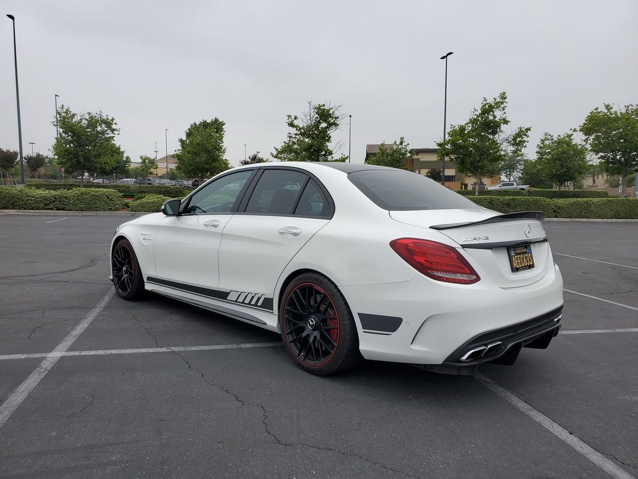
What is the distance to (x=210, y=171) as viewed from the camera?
138 ft

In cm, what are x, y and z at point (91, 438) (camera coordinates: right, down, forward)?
(-122, 107, 242)

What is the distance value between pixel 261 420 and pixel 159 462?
61cm

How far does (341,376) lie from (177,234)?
2.28 metres

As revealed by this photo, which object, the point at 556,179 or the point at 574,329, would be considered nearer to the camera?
the point at 574,329

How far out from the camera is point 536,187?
73.5 m

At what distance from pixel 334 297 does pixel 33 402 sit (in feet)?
6.58

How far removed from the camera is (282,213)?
366 cm

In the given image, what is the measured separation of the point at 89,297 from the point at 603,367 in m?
5.40

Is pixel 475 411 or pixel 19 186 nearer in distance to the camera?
pixel 475 411

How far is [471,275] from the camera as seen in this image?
2.67 meters

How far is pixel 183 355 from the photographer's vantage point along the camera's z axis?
3650 millimetres

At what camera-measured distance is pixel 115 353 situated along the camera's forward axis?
3.66 m

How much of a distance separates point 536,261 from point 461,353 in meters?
1.01

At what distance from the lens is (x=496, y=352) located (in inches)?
106

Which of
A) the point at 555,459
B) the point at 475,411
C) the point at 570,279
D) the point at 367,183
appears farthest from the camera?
the point at 570,279

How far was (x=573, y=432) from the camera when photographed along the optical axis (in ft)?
8.38

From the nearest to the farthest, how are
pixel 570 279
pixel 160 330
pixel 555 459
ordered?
pixel 555 459
pixel 160 330
pixel 570 279

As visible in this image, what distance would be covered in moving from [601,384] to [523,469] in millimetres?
1437

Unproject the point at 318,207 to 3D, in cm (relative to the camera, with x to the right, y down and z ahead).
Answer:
(-1, -24, 343)

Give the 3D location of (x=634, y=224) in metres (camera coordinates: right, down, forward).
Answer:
(14.40, -0.67, 20.58)

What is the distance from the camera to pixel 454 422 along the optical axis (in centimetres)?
267

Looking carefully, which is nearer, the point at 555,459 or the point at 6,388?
the point at 555,459
